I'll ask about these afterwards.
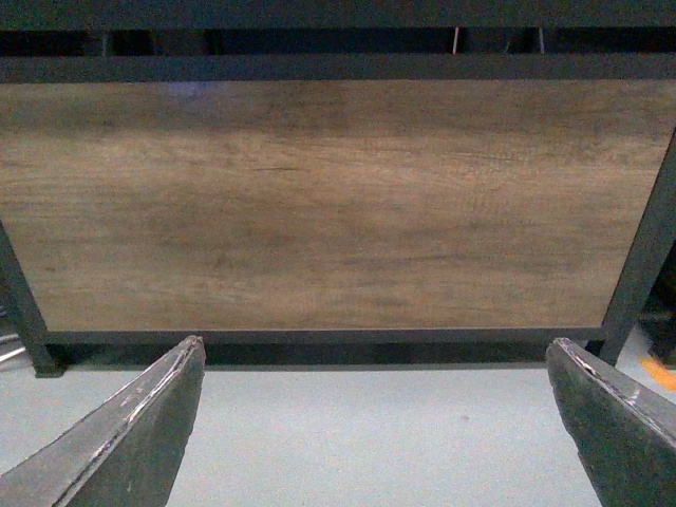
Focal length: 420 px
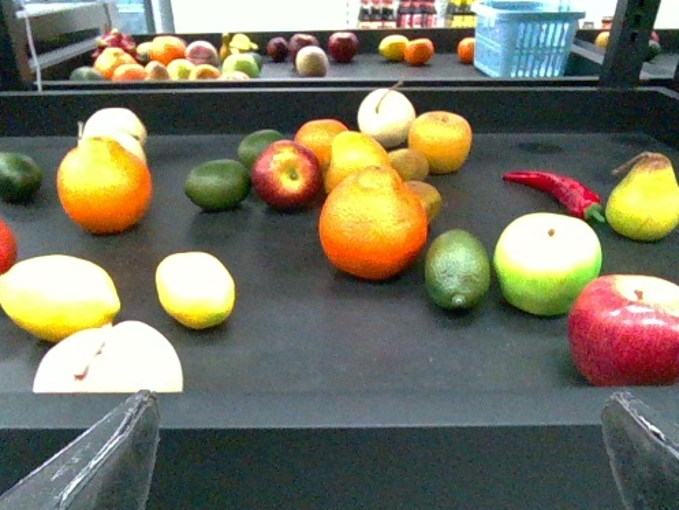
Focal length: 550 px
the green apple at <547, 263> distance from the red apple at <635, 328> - 11.5 centimeters
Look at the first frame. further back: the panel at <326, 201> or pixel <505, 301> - pixel <505, 301>
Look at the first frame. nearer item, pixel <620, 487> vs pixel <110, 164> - pixel <620, 487>
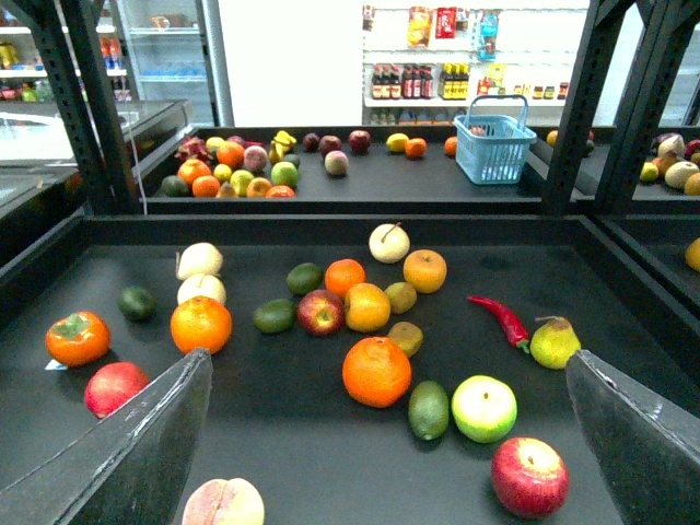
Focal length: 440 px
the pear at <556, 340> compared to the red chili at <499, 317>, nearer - the pear
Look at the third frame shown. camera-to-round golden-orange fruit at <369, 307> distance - 75.4 centimeters
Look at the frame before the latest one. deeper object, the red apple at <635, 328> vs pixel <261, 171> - pixel <261, 171>
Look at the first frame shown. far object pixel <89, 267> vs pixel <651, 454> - pixel <89, 267>
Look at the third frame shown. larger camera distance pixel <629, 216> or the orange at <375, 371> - pixel <629, 216>
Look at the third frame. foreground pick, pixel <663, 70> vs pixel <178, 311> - pixel <178, 311>
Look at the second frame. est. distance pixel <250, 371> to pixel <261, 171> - 31.6 centimeters
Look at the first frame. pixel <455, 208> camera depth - 59.2 centimeters
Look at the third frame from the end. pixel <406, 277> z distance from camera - 65.4 centimeters
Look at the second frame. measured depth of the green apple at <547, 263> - 43.9 centimeters
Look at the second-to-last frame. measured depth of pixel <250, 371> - 39.6 centimeters
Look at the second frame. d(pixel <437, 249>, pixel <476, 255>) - 3.3 centimeters
